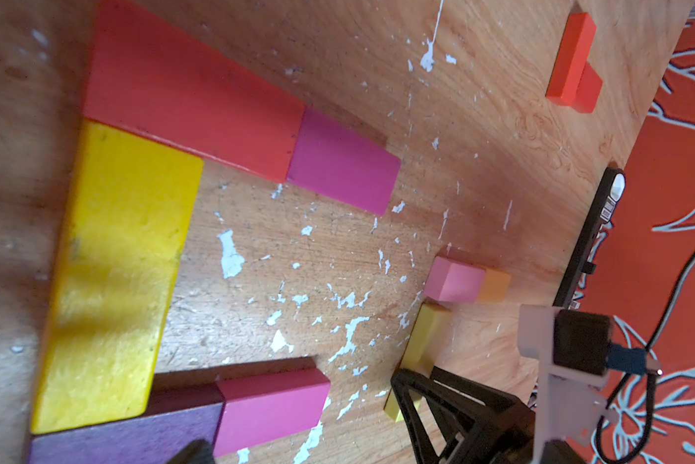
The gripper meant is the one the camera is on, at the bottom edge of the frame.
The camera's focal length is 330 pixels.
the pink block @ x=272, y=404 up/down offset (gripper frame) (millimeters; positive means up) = -41
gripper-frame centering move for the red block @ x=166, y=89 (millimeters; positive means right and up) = [-59, 87]
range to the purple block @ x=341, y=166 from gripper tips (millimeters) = 105
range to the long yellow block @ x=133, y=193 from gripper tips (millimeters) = 100
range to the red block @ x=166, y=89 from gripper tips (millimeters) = 114
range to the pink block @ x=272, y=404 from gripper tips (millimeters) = 84
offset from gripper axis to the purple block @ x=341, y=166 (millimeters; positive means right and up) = [-14, 59]
